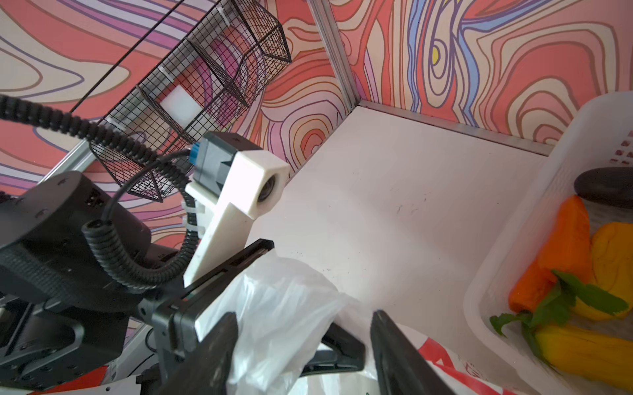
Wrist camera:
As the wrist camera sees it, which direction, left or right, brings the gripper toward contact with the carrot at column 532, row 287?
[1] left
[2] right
[2] right
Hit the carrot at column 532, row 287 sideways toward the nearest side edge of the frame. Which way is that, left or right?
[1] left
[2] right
[2] right
